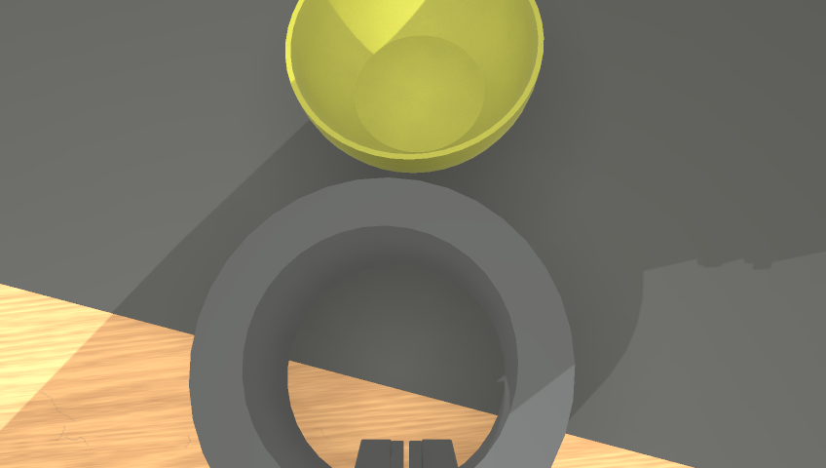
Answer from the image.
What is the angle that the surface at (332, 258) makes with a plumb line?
Roughly 0 degrees
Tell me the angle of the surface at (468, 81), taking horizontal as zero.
Roughly 0 degrees
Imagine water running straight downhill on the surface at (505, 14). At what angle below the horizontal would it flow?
Roughly 69 degrees
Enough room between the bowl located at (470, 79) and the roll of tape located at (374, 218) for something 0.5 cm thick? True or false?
True
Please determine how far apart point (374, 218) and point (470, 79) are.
Roughly 8.6 cm
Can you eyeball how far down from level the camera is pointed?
Roughly 73 degrees
